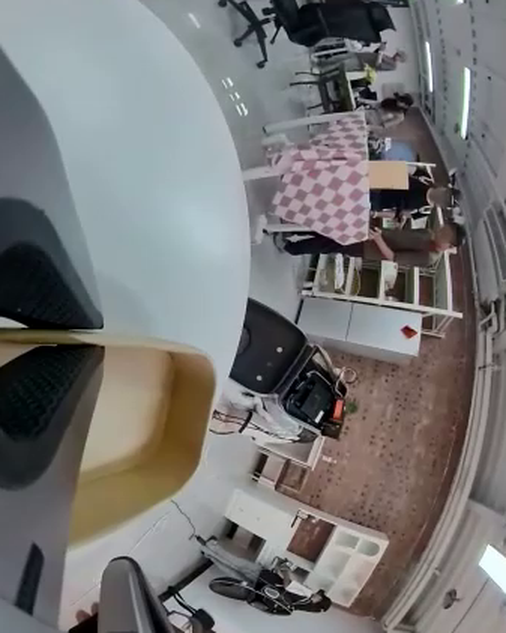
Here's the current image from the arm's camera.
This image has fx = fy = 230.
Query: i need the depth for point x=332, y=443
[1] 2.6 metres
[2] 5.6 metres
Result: [1] 2.6 metres
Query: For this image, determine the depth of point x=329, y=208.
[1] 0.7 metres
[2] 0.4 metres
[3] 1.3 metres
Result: [3] 1.3 metres
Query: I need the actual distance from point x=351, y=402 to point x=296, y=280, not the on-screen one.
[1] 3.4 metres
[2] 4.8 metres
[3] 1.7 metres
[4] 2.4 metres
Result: [3] 1.7 metres
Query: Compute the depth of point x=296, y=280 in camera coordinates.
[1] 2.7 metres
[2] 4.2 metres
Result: [1] 2.7 metres
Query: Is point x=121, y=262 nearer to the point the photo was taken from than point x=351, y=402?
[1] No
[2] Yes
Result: [2] Yes
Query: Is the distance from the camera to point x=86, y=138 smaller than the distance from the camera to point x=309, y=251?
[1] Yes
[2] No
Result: [1] Yes
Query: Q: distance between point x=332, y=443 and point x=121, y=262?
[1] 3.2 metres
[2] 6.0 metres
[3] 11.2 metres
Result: [1] 3.2 metres
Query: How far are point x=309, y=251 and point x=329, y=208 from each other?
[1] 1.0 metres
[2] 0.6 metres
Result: [2] 0.6 metres
